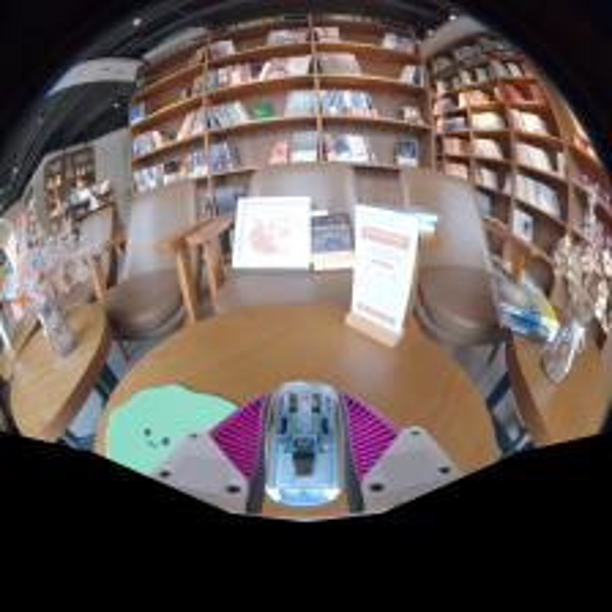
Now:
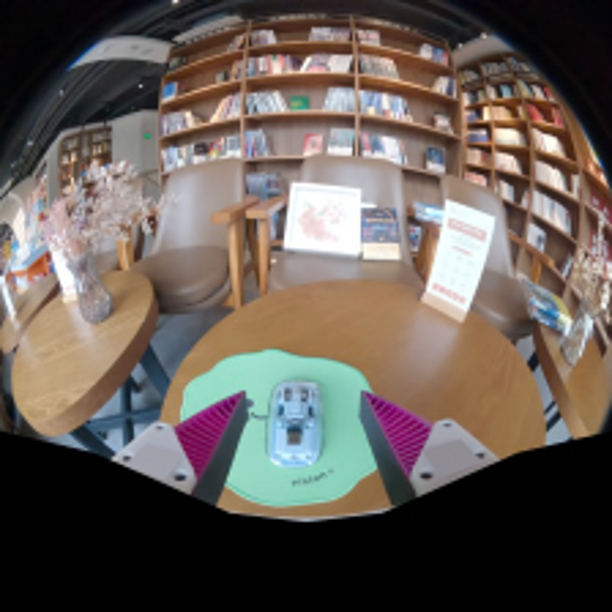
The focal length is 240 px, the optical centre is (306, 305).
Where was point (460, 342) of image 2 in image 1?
[381, 374]
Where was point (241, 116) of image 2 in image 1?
[205, 130]
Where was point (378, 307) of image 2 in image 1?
[290, 335]
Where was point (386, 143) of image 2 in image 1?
[352, 142]
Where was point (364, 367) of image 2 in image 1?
hidden
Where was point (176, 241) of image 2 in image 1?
[142, 267]
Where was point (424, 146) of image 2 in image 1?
[394, 140]
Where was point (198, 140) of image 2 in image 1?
[167, 159]
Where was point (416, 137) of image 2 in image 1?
[384, 132]
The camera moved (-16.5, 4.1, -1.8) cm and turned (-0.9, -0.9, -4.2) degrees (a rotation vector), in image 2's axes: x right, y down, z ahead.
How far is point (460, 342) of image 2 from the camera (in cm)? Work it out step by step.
Match in image 1: (381, 374)
Lens distortion: too large to triangulate
Depth ~ 36.1 cm
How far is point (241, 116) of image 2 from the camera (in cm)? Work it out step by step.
Match in image 1: (205, 130)
Lens distortion: too large to triangulate
Depth ~ 135.6 cm
